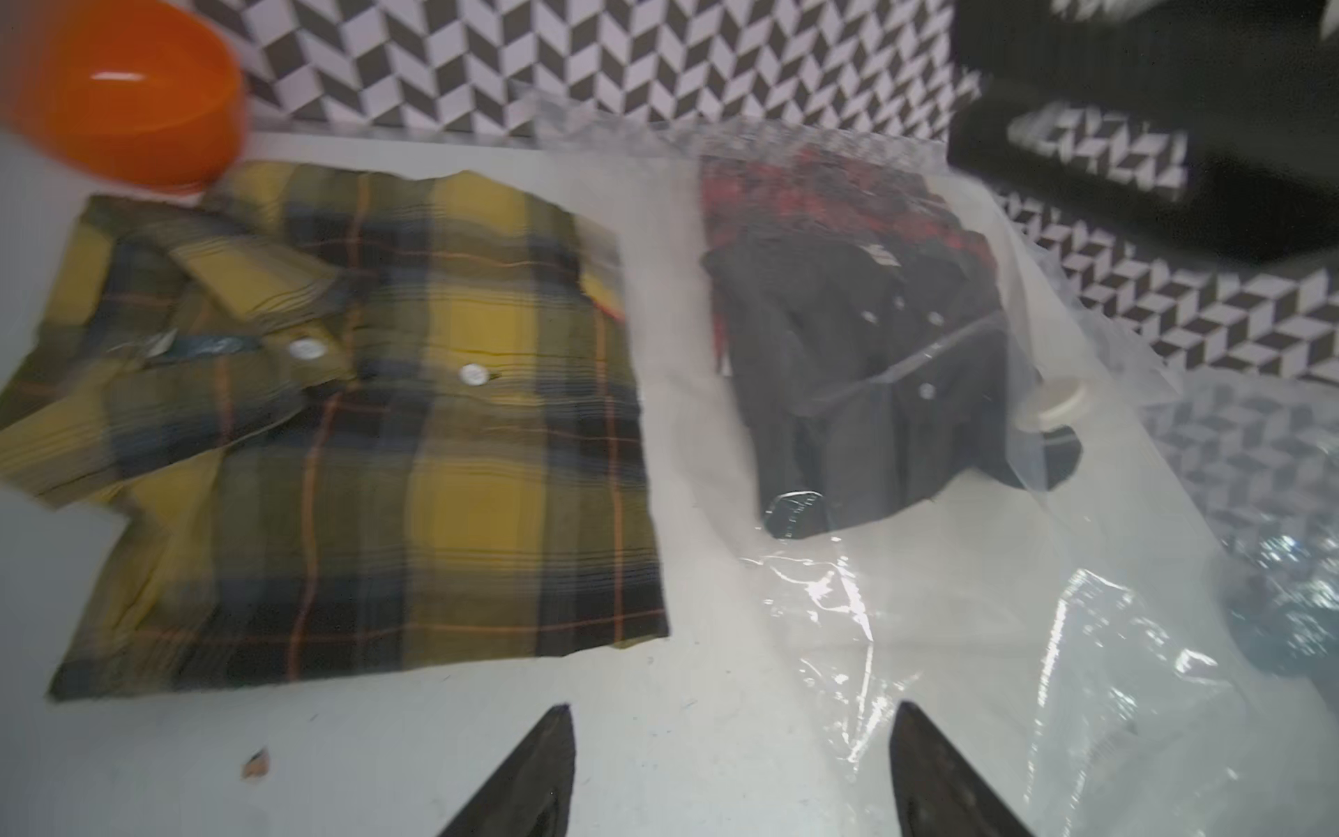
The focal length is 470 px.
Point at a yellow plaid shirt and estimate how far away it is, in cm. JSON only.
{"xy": [363, 434], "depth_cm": 25.1}
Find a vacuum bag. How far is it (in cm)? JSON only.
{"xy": [942, 653], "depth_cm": 33.4}
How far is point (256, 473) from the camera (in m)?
0.219
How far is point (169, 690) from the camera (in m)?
0.192
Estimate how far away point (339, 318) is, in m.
0.263
